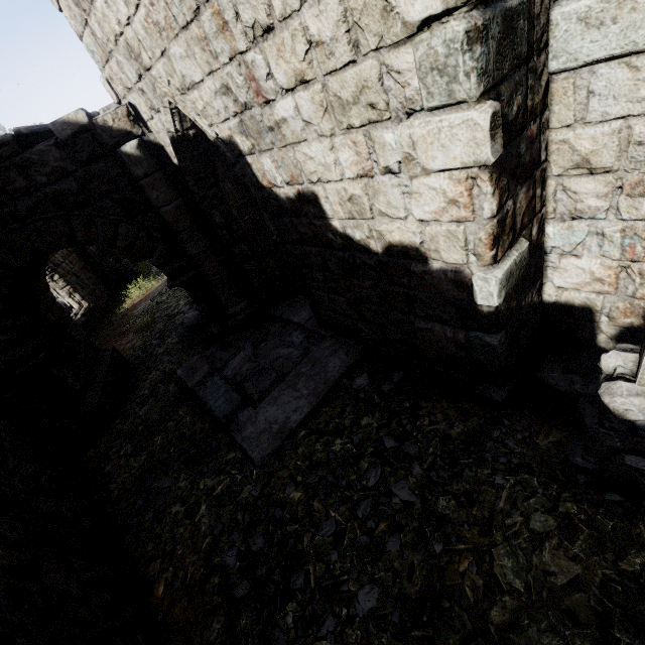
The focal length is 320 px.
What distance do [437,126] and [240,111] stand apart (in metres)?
2.36

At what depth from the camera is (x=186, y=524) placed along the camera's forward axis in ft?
13.7

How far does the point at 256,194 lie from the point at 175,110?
169 cm

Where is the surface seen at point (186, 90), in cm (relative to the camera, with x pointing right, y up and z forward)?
(-165, 282, 392)

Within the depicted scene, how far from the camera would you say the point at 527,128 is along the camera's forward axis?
8.07ft

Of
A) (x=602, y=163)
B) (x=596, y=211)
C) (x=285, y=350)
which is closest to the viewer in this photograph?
(x=602, y=163)

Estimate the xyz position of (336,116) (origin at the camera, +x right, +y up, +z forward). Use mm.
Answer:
(115, 1736, 2717)

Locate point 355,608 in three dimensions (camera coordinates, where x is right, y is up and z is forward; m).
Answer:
(0.28, -2.45, 2.77)

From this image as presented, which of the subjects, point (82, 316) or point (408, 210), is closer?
point (408, 210)

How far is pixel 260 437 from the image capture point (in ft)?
15.3

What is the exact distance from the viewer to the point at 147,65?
414 cm

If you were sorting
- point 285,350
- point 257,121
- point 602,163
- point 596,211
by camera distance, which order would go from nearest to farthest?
point 602,163, point 596,211, point 257,121, point 285,350

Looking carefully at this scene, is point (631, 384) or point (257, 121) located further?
point (257, 121)

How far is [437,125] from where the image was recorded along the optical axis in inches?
85.0

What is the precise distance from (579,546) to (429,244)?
8.96 ft

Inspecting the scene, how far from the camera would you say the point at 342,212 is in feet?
11.4

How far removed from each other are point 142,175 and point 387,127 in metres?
4.64

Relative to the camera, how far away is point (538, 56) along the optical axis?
230cm

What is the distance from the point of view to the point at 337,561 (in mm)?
3133

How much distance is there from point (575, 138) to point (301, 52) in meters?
2.33

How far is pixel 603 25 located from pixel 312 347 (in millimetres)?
4821

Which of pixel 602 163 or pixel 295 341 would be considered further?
pixel 295 341

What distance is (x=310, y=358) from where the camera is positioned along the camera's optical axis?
5.50 m
